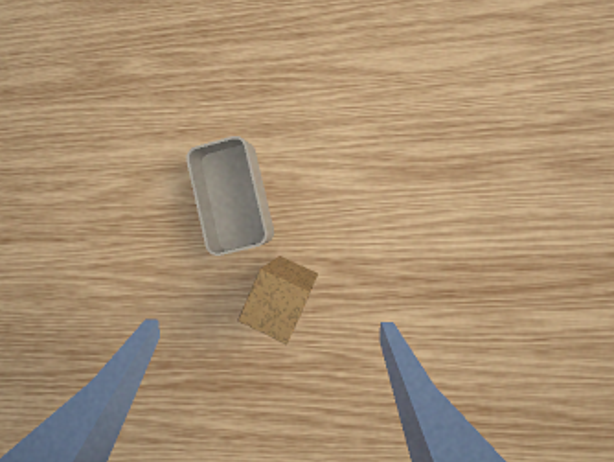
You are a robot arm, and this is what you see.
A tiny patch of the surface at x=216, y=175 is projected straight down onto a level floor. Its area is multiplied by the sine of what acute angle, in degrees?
89

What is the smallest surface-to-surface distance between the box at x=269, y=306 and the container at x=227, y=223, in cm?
1.4

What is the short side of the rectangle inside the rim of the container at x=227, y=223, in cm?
4.5

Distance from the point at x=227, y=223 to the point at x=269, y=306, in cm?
10.3

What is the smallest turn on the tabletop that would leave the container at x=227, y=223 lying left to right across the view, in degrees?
76

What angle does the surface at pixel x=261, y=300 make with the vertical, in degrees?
90

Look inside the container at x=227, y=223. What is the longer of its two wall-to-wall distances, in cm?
8.2

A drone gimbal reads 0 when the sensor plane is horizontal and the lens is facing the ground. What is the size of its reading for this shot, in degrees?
6

